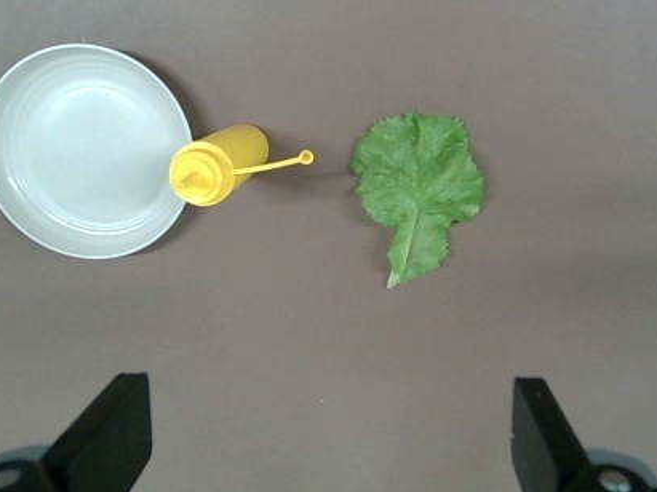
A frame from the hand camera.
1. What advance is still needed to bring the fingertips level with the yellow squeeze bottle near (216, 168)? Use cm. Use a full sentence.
In the gripper's forward direction, the gap from the tips to the yellow squeeze bottle near (216, 168) measures 27 centimetres.
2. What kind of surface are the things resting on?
They are on a plain, smooth, greyish-brown surface.
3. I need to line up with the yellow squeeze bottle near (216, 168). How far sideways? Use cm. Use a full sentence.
The TCP must translate sideways to align with the yellow squeeze bottle near (216, 168), by 10 centimetres to the left.
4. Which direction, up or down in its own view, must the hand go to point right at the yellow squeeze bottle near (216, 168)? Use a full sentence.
For the fingers to point right at the yellow squeeze bottle near (216, 168), the wrist-cam view says move up.
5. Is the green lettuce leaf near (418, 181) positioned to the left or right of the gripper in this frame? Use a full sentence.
From the hand's current position, the green lettuce leaf near (418, 181) is to the right.
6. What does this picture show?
A pale round plate, a yellow squeeze bottle and a green leaf lie on a plain surface, with two dark gripper fingers at the bottom corners.
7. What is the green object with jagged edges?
It is a leaf that looks like lettuce.
